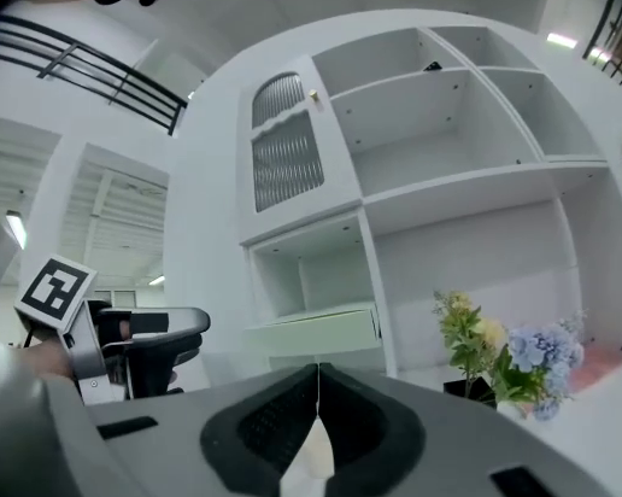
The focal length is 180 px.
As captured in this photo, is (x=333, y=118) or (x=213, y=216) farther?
(x=213, y=216)

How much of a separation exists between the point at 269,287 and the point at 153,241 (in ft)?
10.49

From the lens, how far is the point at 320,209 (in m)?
0.34

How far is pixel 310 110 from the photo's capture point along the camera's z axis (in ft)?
1.33

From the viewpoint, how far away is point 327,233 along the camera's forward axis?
39.7 centimetres

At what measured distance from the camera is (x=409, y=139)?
1.750 ft

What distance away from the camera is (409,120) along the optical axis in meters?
0.46

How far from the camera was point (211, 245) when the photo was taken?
0.87 metres

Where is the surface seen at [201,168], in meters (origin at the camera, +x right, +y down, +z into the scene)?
(-0.697, -0.527, 1.060)

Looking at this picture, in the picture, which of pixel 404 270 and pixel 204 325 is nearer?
pixel 204 325

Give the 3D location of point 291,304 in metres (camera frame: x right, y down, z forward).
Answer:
(-0.058, 0.159, 0.502)

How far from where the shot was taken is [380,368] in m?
0.43

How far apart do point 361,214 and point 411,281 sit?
0.29 metres

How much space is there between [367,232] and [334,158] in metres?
0.16

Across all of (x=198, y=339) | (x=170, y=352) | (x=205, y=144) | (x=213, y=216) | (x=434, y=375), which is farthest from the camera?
(x=205, y=144)

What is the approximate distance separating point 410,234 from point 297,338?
1.412ft

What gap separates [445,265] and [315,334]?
422 mm

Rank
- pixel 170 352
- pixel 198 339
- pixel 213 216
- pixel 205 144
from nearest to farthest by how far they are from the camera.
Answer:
pixel 170 352 → pixel 198 339 → pixel 213 216 → pixel 205 144

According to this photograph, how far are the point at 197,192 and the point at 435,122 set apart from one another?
1228 mm

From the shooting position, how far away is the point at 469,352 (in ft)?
0.79

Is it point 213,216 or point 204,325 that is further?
point 213,216

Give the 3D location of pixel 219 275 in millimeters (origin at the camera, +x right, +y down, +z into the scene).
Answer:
(-429, 119, 806)

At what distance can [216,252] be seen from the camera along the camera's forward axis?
84.1 cm
